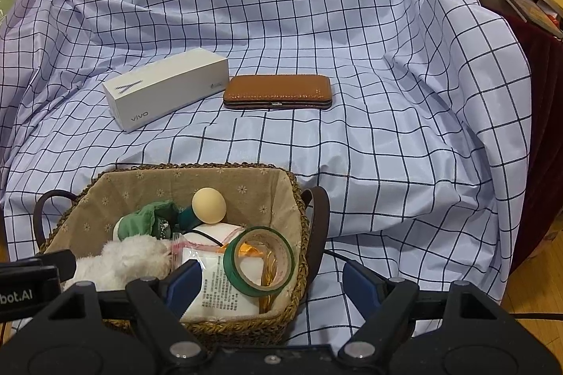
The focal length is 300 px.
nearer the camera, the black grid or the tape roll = The tape roll.
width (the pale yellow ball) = 4 cm.
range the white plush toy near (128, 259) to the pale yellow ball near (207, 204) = 12 cm.
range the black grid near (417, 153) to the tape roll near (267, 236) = 23 cm.
